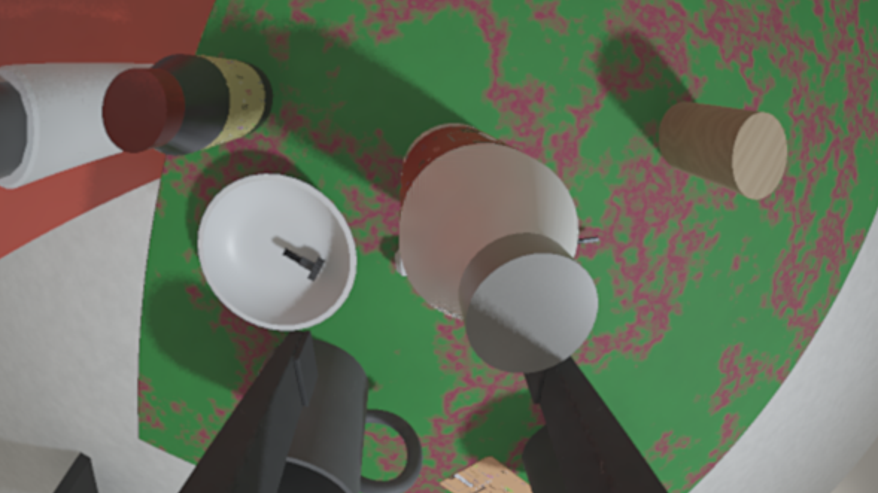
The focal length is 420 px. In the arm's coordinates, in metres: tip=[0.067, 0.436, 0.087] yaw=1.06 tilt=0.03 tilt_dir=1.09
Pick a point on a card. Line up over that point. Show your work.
Card: at (489, 486)
Going straight down, the gripper lands at: (411, 221)
Error right in the picture ≈ 0.065 m
Error up in the picture ≈ -0.247 m
Picture right, in the arm's axes = (cos(yaw), sin(yaw)) = (cos(1.06), sin(1.06)) = (0.489, 0.872)
Picture up, in the arm's axes = (-sin(yaw), cos(yaw)) = (-0.872, 0.489)
Move = error right * picture right + error up * picture up = 0.065 * (0.489, 0.872) + (-0.247) * (-0.872, 0.489) = (0.247, -0.064) m
Goal = tip + move = (0.067, 0.436) + (0.247, -0.064) = (0.314, 0.372) m
Length of the move = sqrt(0.247^2 + (-0.064)^2) = 0.255 m
Lined up before moving (within 0.02 m)? 0.255 >= 0.02, so no
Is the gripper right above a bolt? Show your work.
Bolt: at (304, 262)
Going straight down, the gripper lands at: (411, 221)
Error right in the picture ≈ -0.061 m
Error up in the picture ≈ -0.019 m
Picture right, in the arm's axes = (cos(yaw), sin(yaw)) = (cos(1.06), sin(1.06)) = (0.489, 0.872)
Picture up, in the arm's axes = (-sin(yaw), cos(yaw)) = (-0.872, 0.489)
Move = error right * picture right + error up * picture up = -0.061 * (0.489, 0.872) + (-0.019) * (-0.872, 0.489) = (-0.013, -0.062) m
Goal = tip + move = (0.067, 0.436) + (-0.013, -0.062) = (0.054, 0.374) m
Length of the move = sqrt((-0.013)^2 + (-0.062)^2) = 0.063 m
Lined up (within 0.02 m)? 0.063 >= 0.02, so no
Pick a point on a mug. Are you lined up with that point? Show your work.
Mug: at (336, 450)
Going straight down, the gripper lands at: (411, 221)
Error right in the picture ≈ -0.042 m
Error up in the picture ≈ -0.093 m
Picture right, in the arm's axes = (cos(yaw), sin(yaw)) = (cos(1.06), sin(1.06)) = (0.489, 0.872)
Picture up, in the arm's axes = (-sin(yaw), cos(yaw)) = (-0.872, 0.489)
Move = error right * picture right + error up * picture up = -0.042 * (0.489, 0.872) + (-0.093) * (-0.872, 0.489) = (0.061, -0.082) m
Goal = tip + move = (0.067, 0.436) + (0.061, -0.082) = (0.128, 0.354) m
Length of the move = sqrt(0.061^2 + (-0.082)^2) = 0.102 m
Lined up (within 0.02 m)? 0.102 >= 0.02, so no
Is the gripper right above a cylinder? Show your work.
Cylinder: at (725, 146)
Going straight down, the gripper lands at: (411, 221)
Error right in the picture ≈ 0.154 m
Error up in the picture ≈ 0.057 m
Picture right, in the arm's axes = (cos(yaw), sin(yaw)) = (cos(1.06), sin(1.06)) = (0.489, 0.872)
Picture up, in the arm's axes = (-sin(yaw), cos(yaw)) = (-0.872, 0.489)
Move = error right * picture right + error up * picture up = 0.154 * (0.489, 0.872) + 0.057 * (-0.872, 0.489) = (0.026, 0.162) m
Goal = tip + move = (0.067, 0.436) + (0.026, 0.162) = (0.093, 0.598) m
Length of the move = sqrt(0.026^2 + 0.162^2) = 0.164 m
Lined up (within 0.02 m)? 0.164 >= 0.02, so no
